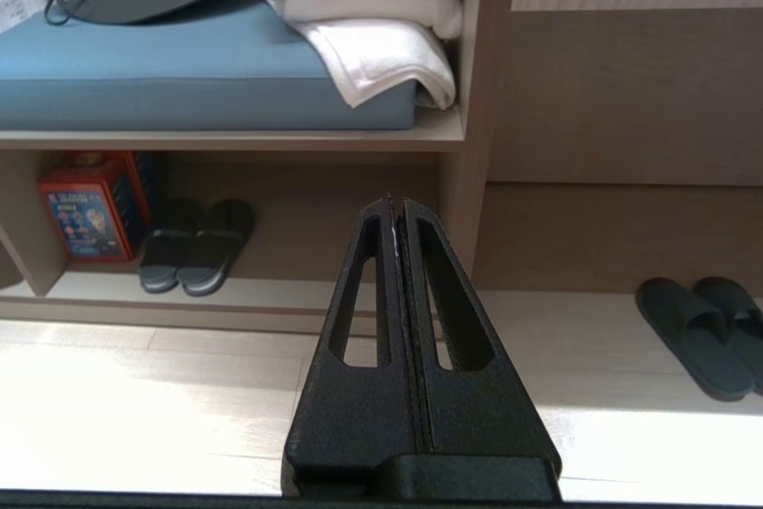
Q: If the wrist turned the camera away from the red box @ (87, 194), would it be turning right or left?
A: right
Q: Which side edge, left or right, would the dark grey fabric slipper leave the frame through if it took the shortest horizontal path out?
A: right
